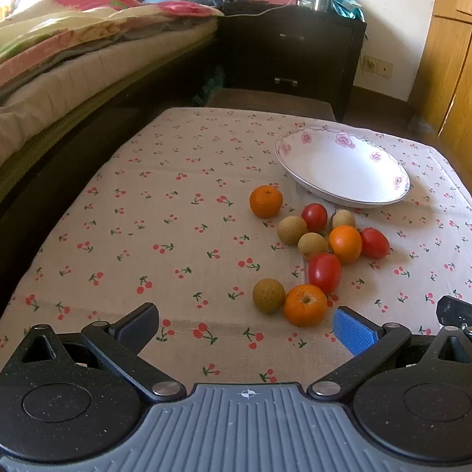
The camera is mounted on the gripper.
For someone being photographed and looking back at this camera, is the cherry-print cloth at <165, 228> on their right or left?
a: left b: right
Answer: b
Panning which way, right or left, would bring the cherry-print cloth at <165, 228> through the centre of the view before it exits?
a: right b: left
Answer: b
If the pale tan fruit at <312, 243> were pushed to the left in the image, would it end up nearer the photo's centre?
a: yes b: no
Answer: a
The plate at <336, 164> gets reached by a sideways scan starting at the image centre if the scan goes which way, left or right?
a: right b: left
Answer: a
